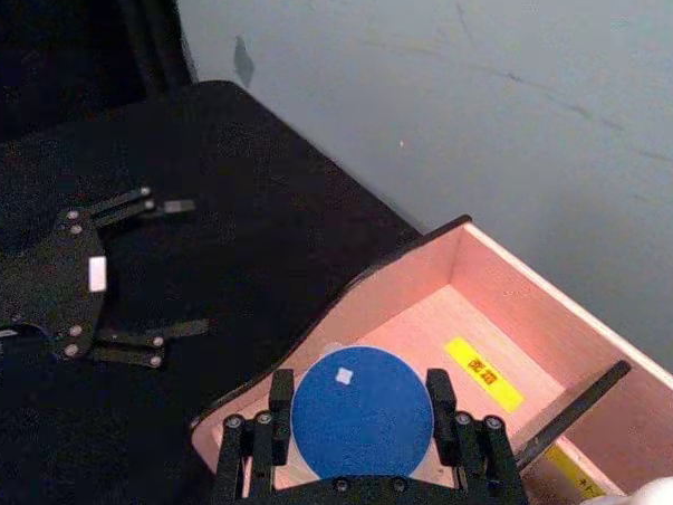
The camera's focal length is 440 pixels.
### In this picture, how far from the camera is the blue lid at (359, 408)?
6.0 inches.

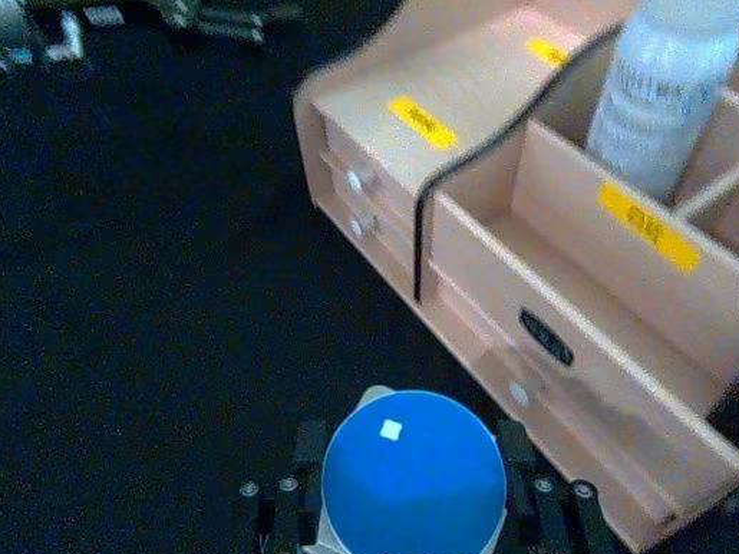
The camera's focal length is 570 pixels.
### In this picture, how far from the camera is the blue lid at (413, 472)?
5.9 inches.

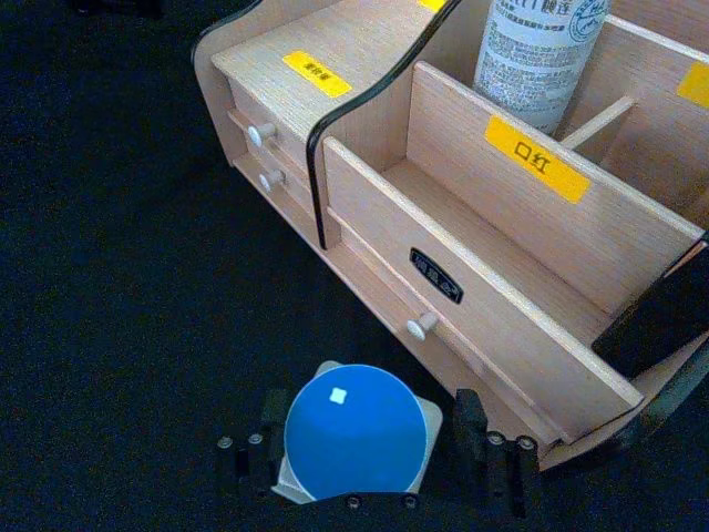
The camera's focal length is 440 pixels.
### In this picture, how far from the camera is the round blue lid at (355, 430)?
6.4 inches.

